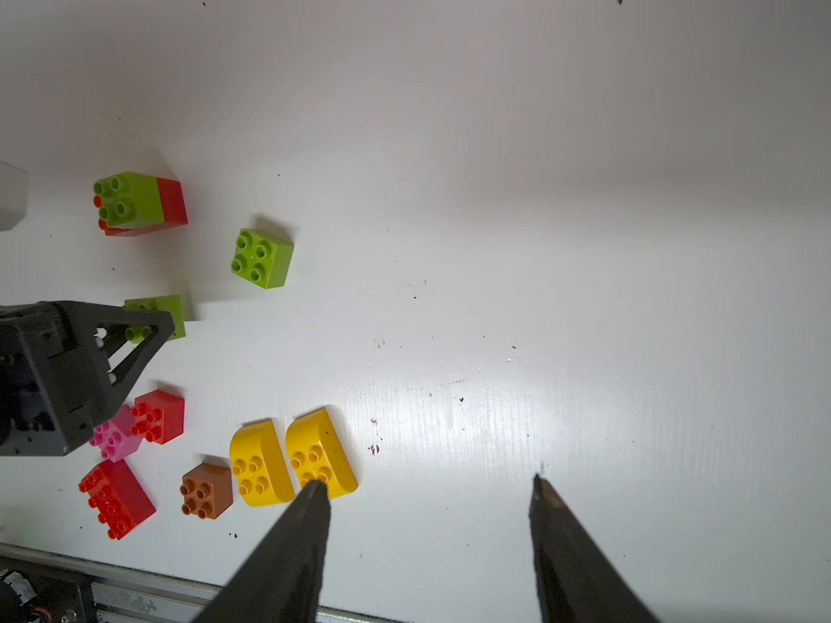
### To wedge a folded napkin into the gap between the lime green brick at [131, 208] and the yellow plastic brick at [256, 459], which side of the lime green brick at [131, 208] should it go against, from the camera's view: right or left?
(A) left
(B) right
B

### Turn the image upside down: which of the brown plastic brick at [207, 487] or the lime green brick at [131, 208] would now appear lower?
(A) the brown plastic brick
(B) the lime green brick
B

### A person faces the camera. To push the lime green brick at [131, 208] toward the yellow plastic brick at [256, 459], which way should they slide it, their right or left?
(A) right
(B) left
B

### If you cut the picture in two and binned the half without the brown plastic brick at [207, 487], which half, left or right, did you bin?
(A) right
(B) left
A

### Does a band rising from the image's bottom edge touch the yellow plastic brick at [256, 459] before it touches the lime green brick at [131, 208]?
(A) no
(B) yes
B

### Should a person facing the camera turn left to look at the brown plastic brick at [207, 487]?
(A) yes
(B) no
B

